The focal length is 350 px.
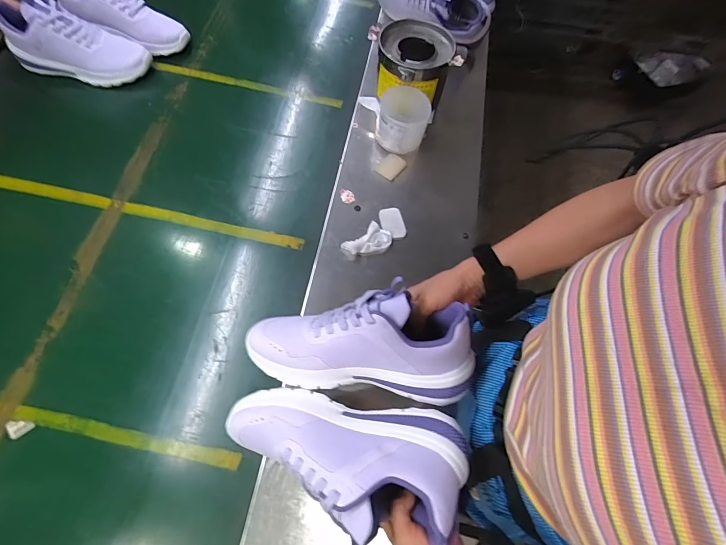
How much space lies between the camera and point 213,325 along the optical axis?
1.862 feet

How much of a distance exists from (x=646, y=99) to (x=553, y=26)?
0.52m

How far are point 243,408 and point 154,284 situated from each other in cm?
30.2

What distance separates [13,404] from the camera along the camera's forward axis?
504 millimetres

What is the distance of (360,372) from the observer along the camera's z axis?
16.28 inches

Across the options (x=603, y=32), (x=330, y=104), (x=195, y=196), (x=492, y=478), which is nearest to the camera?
(x=492, y=478)

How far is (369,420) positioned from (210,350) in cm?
29.6

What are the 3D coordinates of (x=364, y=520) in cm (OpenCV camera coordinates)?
(0.2, 22.3, 31.9)

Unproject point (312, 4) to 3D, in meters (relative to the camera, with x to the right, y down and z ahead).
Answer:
(-0.129, -0.687, 0.909)

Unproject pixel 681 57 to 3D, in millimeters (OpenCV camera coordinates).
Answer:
(1322, -892, 1471)

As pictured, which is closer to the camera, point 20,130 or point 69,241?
point 20,130

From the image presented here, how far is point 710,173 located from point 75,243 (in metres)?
1.23

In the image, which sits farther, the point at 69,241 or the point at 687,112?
the point at 687,112

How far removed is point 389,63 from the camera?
62.8 cm

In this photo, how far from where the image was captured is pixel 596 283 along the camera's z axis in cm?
25.5

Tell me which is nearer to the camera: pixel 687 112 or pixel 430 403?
pixel 430 403

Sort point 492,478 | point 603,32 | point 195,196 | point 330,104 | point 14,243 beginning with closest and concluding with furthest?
point 492,478 < point 195,196 < point 330,104 < point 14,243 < point 603,32

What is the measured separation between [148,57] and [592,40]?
1.70m

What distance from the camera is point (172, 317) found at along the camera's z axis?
1.870 ft

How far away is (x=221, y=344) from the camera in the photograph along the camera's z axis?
0.56 metres

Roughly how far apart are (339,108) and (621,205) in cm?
58.2

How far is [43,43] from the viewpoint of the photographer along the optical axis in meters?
0.67

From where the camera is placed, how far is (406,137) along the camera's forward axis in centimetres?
64.2
